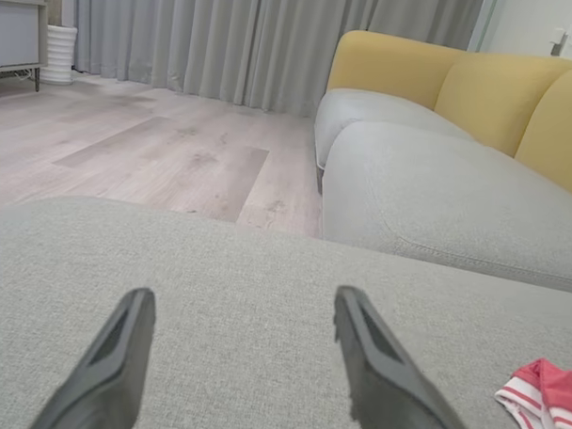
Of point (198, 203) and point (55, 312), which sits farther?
point (198, 203)

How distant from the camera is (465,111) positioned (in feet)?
7.347

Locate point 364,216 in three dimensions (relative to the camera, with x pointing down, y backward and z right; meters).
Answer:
(0.006, -0.824, 0.136)

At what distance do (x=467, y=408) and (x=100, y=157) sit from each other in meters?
1.793

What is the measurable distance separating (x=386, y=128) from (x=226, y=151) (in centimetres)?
99.6

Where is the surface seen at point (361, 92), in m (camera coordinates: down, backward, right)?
(-0.628, -2.512, 0.386)

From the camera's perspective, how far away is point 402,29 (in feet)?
11.750

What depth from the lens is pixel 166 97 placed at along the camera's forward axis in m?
3.457

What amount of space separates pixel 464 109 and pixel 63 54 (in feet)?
8.089

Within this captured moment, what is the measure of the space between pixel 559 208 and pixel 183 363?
867 millimetres

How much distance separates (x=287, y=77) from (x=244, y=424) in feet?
12.100

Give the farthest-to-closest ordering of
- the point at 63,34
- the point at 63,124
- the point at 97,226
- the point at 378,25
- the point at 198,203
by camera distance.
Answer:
1. the point at 378,25
2. the point at 63,34
3. the point at 63,124
4. the point at 198,203
5. the point at 97,226

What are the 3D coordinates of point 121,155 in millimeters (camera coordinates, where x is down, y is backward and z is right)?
(-247, -1895, -686)

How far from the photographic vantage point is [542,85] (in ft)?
5.460

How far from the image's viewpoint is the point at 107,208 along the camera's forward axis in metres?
0.481

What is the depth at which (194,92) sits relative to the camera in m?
3.806

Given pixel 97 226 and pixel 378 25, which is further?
pixel 378 25

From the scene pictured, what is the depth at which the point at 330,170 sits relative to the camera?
147.7 cm

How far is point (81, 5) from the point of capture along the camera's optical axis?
11.938 ft

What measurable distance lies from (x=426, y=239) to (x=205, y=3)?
3.436 metres

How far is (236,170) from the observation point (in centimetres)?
202.6

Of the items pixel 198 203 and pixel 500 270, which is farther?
pixel 198 203

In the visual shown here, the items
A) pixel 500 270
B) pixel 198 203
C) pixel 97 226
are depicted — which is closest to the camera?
pixel 97 226
